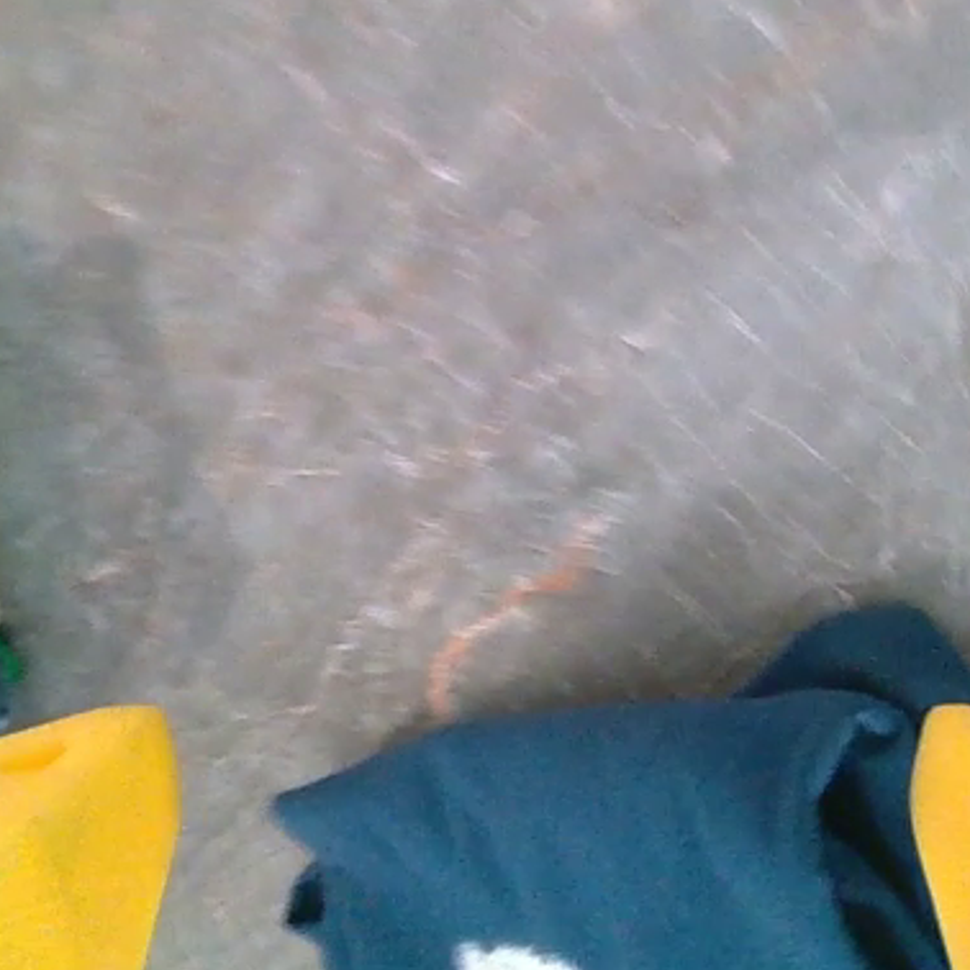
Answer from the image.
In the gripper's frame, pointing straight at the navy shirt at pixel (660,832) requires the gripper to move down.
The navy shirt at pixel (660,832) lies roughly 11.2 centimeters from the fingertips.
